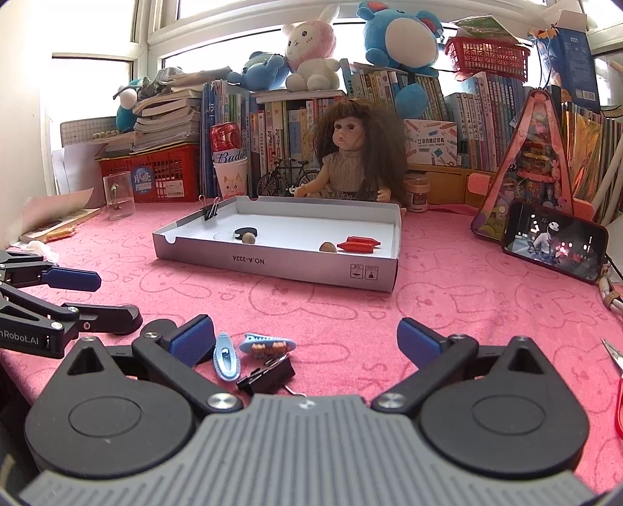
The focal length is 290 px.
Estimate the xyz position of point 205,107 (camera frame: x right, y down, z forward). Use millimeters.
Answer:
(-252, -346, 620)

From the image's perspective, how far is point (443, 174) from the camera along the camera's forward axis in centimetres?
55.4

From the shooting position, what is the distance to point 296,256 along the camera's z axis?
0.287 meters

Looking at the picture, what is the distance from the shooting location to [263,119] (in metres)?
0.638

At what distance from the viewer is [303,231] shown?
0.440 m

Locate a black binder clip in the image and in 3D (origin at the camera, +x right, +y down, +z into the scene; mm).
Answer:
(269, 375), at (-24, 77, 164)

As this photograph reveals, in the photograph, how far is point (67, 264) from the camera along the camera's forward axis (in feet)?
1.104

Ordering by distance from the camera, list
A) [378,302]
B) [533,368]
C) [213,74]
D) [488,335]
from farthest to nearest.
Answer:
1. [213,74]
2. [378,302]
3. [488,335]
4. [533,368]

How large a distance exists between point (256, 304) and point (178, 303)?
7.7 centimetres

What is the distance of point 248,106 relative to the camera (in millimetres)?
630

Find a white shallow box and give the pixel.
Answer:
[280, 268]

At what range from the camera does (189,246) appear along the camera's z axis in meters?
0.325

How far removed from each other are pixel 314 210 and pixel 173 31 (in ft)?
2.914

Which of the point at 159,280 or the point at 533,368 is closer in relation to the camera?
the point at 533,368

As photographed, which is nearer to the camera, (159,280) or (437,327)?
(437,327)

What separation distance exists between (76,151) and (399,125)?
2.896 ft

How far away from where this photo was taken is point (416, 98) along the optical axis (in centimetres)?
52.7

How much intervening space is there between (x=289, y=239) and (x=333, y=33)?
57.3 cm

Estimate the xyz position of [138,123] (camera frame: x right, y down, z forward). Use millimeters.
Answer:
(-465, -341, 641)

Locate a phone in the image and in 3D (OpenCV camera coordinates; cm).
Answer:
(552, 245), at (33.8, -0.5, 29.6)
